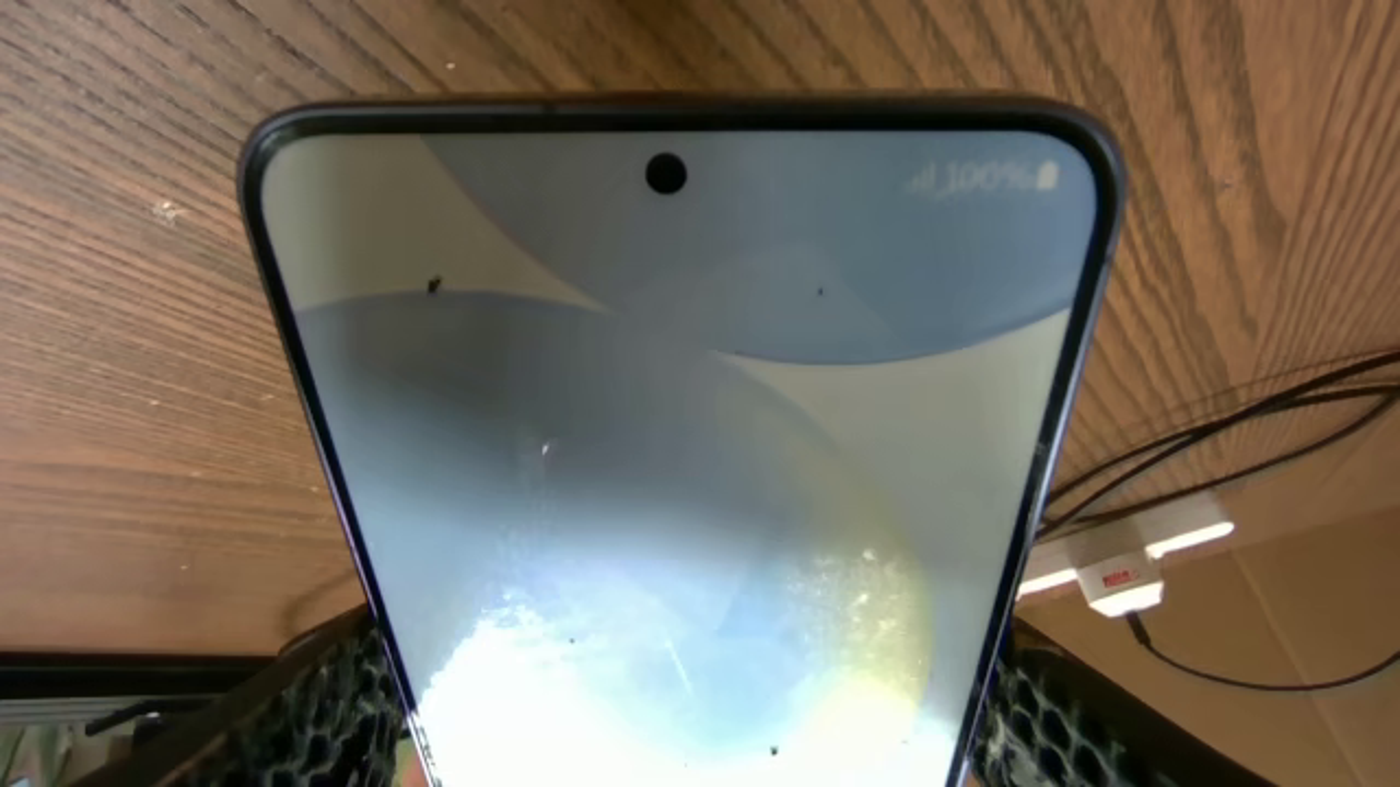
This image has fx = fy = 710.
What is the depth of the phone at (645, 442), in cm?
7.2
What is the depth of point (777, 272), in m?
0.063
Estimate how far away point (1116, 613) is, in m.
0.509
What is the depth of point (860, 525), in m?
0.077
